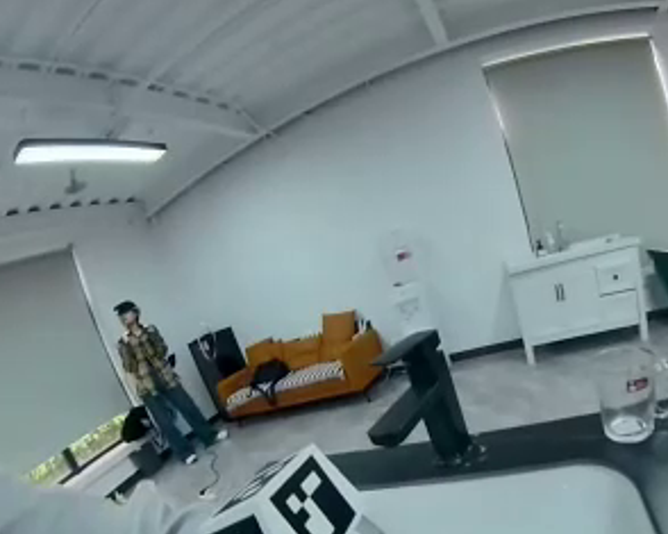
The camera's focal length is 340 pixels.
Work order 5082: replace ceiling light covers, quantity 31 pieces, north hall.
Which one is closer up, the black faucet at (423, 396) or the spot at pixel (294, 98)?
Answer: The black faucet at (423, 396)
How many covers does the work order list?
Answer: The work order lists 31 pieces.
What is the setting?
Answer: It is a white-walled room with a sofa by the far wall and a sink in the foreground.
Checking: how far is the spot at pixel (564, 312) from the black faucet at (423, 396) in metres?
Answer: 2.33 metres
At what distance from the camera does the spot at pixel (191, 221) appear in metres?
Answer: 4.11 metres
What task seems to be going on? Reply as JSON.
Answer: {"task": "unclear, possibly handling something near a sink"}
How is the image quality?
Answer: Soft, slightly blurry, with wide-angle distortion
